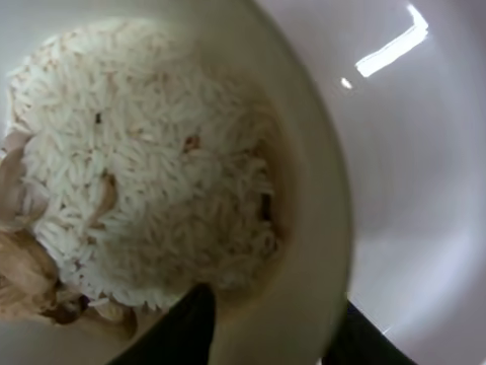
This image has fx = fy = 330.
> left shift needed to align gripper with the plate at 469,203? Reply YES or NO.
NO.
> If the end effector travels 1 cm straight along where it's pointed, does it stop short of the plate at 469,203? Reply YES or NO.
YES.
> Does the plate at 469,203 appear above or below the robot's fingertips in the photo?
Above.
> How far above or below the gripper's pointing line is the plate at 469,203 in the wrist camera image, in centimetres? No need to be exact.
2 cm up.
